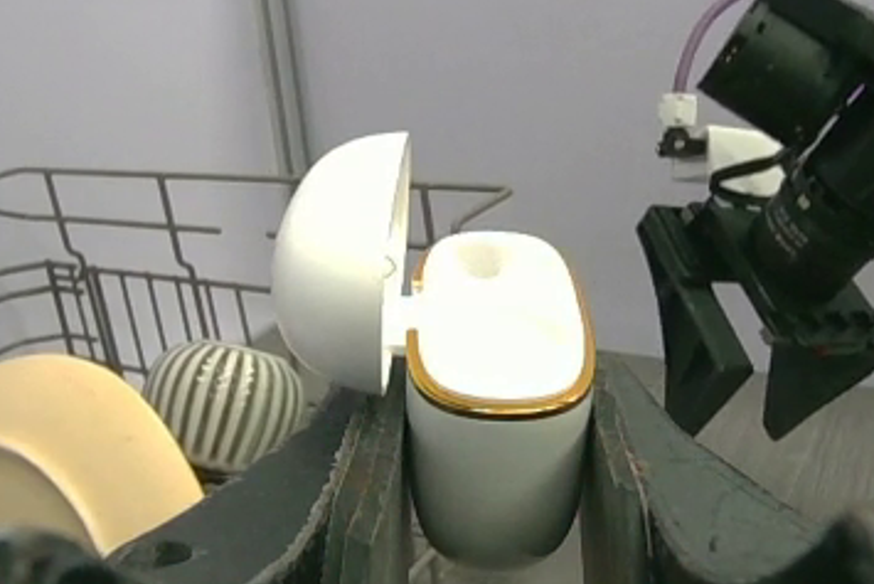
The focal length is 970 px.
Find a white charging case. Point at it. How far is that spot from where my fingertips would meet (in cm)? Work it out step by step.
Where the fingertips would meet: pixel (497, 370), depth ≈ 14.9 cm
White charging case: pixel (493, 331), depth ≈ 11.9 cm
Ahead = object depth - fingertip depth = 11.9 - 14.9 = -3.0 cm
Right of the fingertips ≈ 0.0 cm
Down from the fingertips ≈ -0.8 cm
Total distance = √(ahead² + right² + down²) = √((-3.0)² + 0.0² + (-0.8)²) = 3.1 cm
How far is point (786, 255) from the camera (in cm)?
46.9
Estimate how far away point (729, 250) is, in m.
0.488
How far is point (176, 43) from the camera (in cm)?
88.2
